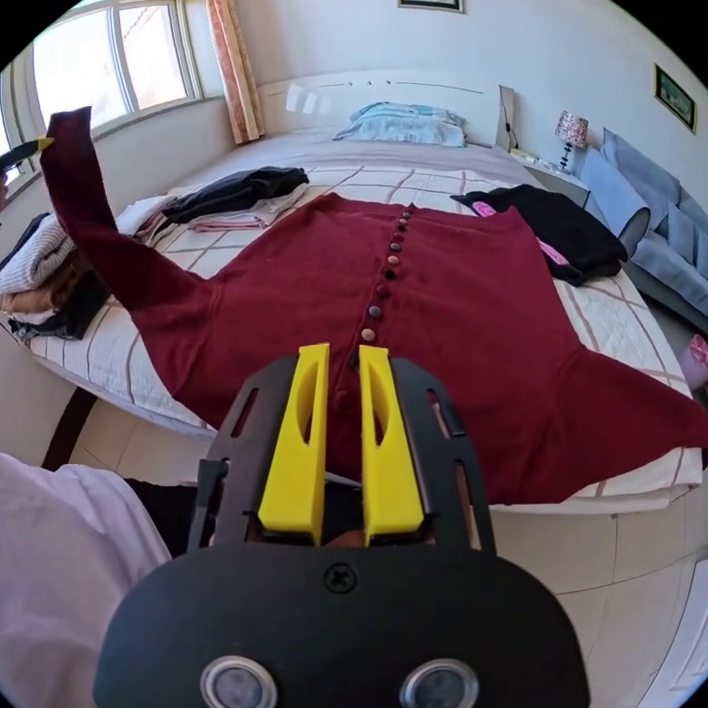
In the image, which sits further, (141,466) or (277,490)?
(141,466)

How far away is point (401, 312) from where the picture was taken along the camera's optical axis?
33.0 cm

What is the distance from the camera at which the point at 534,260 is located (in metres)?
0.39

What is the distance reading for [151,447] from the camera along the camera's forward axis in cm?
83.5

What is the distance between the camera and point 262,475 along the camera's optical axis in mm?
65

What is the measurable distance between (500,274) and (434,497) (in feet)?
1.39

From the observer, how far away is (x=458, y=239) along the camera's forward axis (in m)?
0.45

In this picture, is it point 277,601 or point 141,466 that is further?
point 141,466

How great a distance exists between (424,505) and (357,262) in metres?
0.39

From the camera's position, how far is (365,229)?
471 millimetres

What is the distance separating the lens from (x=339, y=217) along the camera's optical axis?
1.697 ft

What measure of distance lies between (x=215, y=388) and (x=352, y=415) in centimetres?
18.0

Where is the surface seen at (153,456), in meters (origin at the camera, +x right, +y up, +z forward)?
(-0.817, -0.396, 0.808)

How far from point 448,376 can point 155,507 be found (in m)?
0.38

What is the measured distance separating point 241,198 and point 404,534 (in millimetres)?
652

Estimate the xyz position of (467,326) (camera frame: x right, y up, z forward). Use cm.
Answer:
(14.4, 3.7, 31.4)

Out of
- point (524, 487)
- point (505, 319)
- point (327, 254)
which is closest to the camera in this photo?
point (524, 487)

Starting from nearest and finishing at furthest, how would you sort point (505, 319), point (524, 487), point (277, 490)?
point (277, 490), point (524, 487), point (505, 319)

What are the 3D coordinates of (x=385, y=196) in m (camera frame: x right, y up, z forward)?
(0.085, 0.422, 0.630)

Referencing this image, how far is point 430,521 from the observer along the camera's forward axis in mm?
57

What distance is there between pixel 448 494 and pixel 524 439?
0.773 feet

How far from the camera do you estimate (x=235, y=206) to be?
1.696ft

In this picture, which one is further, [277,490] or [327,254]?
[327,254]
